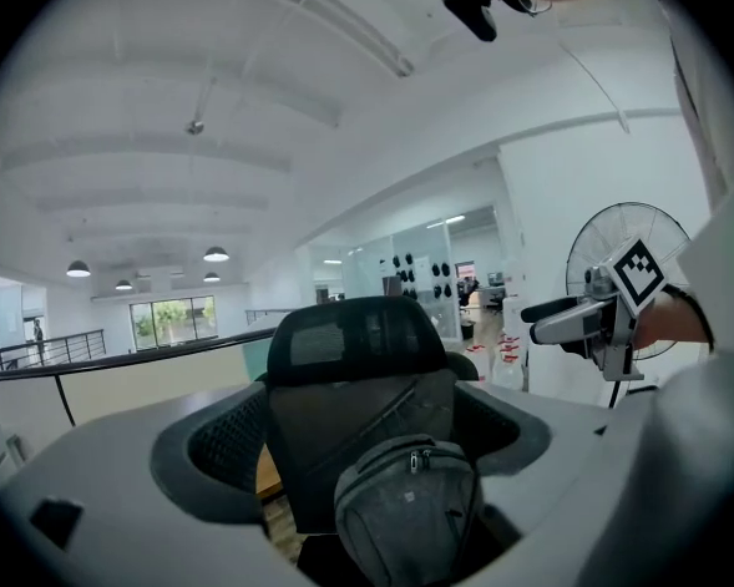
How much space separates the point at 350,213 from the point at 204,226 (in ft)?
14.30

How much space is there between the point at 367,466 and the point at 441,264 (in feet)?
11.89

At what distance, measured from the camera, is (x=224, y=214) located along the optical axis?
12.357ft

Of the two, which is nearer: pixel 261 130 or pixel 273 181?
pixel 261 130

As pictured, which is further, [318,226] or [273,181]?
[273,181]

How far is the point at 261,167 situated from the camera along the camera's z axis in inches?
108.55

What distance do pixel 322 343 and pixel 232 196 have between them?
4.73 metres

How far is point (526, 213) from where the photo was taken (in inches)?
41.42

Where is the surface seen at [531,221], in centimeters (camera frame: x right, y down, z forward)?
(116.2, -50.9, 103.7)

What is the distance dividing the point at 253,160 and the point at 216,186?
44.11 inches

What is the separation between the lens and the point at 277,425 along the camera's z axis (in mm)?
353

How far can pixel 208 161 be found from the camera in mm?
2170

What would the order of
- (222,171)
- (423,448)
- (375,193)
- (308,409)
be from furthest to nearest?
(222,171)
(375,193)
(308,409)
(423,448)

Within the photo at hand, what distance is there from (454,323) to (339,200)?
9.715 ft

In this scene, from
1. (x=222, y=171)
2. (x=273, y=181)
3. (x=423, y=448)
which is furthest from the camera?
(x=273, y=181)

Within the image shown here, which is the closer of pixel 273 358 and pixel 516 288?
pixel 273 358

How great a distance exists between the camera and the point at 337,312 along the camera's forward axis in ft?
1.29

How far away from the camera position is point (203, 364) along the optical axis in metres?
0.67

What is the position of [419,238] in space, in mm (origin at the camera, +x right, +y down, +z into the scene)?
(1086, -1137, 3747)

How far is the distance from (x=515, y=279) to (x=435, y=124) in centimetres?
190.1

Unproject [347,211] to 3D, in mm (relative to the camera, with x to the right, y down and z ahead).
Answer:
(-246, -1028, 2225)

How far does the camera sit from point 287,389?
0.38 metres

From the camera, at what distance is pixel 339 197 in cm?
226.5
